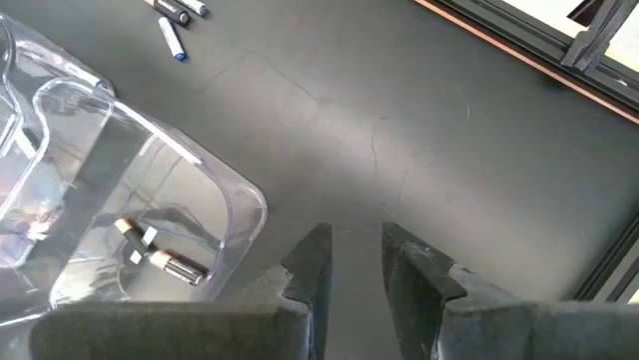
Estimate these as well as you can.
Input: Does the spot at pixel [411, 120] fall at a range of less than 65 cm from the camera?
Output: yes
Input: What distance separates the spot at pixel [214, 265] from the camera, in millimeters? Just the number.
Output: 307
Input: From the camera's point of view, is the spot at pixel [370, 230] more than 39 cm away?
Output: no
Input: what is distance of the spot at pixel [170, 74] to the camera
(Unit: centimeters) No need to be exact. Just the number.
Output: 32
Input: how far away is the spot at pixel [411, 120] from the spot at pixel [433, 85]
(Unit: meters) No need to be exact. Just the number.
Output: 0.04
